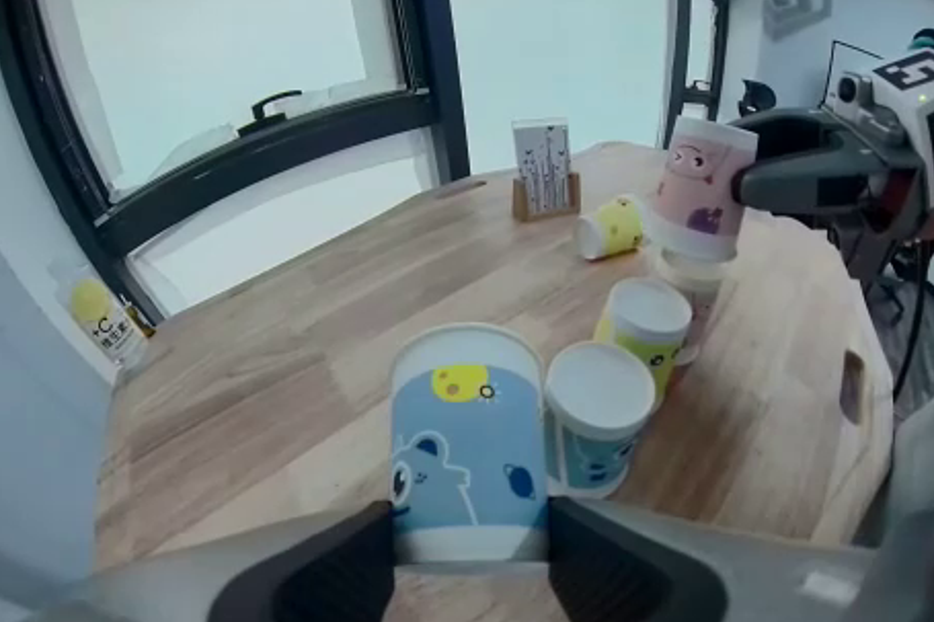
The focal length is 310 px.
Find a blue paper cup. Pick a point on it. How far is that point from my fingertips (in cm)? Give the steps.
Where the fingertips would meet: pixel (483, 486), depth ≈ 11.0 cm
Blue paper cup: pixel (469, 491), depth ≈ 8.4 cm
Forward = object depth − fingertip depth = 8.4 − 11.0 = -2.6 cm
Right of the fingertips ≈ -0.6 cm
Down from the fingertips ≈ -1.1 cm
Total distance = √(forward² + right² + down²) = √((-2.6)² + (-0.6)² + (-1.1)²) = 2.9 cm
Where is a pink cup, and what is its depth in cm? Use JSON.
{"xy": [692, 218], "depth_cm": 15.5}
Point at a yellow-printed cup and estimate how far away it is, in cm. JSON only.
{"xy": [647, 317], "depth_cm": 17.0}
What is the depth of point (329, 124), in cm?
61.2
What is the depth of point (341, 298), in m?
0.37
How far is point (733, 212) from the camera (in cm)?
14.2
